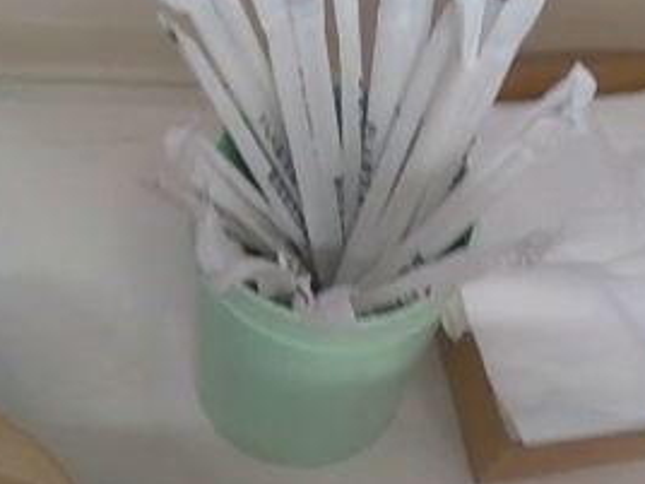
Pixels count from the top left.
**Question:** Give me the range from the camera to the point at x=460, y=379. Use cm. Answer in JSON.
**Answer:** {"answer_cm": 45.7}

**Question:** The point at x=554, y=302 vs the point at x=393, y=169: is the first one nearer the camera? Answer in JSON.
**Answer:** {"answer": false}

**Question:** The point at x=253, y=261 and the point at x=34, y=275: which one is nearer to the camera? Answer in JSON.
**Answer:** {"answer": "point at x=253, y=261"}

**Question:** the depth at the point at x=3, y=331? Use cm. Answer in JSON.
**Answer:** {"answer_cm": 46.8}

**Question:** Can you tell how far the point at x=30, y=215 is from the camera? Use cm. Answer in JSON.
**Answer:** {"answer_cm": 50.3}

